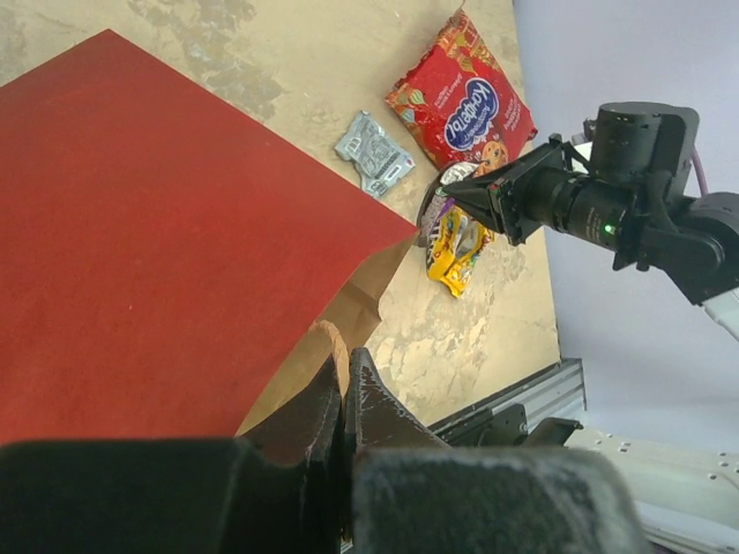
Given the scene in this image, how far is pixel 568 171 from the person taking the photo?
0.432 meters

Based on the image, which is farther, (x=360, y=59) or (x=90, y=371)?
(x=360, y=59)

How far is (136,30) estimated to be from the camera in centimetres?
40.4

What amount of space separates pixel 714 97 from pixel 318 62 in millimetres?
551

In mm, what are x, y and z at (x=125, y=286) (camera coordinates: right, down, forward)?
(-102, 2, 181)

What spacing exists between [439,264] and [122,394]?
47.8cm

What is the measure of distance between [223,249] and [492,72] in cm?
57.7

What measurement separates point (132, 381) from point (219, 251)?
2.46 inches

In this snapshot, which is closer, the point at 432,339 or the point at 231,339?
the point at 231,339

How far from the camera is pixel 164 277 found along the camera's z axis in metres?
0.184

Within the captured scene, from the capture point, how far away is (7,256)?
187 mm

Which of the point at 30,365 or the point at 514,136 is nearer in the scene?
the point at 30,365

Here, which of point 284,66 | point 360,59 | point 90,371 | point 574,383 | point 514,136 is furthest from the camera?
point 574,383

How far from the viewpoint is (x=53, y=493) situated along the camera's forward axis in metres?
0.031

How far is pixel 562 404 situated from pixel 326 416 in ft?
2.675

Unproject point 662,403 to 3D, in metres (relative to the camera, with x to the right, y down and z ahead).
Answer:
(0.475, 0.203, 0.736)

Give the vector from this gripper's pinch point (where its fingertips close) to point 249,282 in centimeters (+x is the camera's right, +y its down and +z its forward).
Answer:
(-4.4, -2.4, 3.7)

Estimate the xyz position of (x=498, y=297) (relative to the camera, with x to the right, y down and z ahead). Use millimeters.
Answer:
(194, 25, 710)

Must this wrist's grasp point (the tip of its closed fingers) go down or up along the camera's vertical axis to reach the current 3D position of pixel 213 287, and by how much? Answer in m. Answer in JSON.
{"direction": "up", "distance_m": 0.022}

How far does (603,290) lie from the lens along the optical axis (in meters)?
0.781

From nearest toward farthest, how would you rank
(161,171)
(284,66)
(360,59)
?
(161,171), (284,66), (360,59)

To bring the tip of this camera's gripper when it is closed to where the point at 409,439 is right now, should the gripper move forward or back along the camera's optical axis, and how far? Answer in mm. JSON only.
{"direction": "back", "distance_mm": 70}

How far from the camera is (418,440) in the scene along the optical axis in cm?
7.8

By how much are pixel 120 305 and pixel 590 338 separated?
0.811 m

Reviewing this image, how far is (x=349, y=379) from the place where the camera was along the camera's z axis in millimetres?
112

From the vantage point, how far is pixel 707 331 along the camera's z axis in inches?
26.44

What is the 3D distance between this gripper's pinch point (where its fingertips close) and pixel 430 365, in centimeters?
48.0
